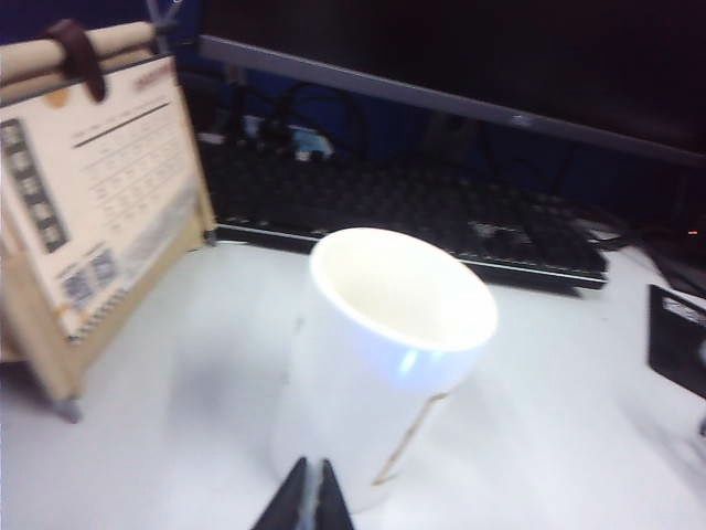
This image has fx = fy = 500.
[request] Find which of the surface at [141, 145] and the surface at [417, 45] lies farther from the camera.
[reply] The surface at [417, 45]
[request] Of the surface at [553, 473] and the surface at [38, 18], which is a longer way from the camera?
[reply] The surface at [38, 18]
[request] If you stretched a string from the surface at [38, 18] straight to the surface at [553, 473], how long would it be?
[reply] 61.5 cm
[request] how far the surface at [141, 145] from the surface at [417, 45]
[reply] 24.6 cm
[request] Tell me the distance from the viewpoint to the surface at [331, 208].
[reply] 44.4 cm
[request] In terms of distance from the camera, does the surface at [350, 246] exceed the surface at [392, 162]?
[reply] No
